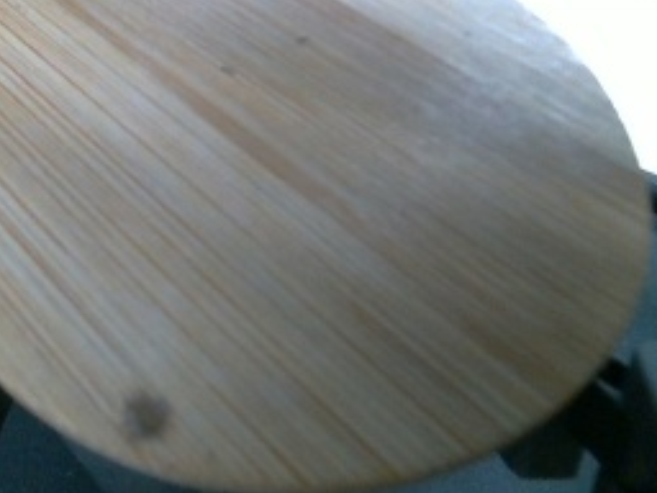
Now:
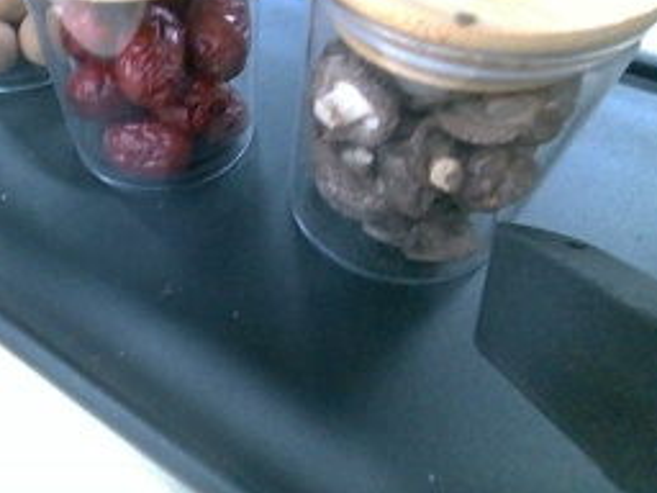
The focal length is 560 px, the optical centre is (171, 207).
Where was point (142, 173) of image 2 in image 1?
out of view
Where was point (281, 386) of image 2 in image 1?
out of view
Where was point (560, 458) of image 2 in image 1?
out of view
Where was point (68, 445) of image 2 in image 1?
out of view
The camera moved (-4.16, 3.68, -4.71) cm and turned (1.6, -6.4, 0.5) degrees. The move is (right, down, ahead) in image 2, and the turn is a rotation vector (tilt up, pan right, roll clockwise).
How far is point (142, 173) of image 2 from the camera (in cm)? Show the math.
Match in image 1: out of view, so can't triangulate
Depth by eye ≈ 17.8 cm
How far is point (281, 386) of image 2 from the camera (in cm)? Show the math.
Match in image 1: out of view, so can't triangulate
Depth by eye ≈ 14.4 cm
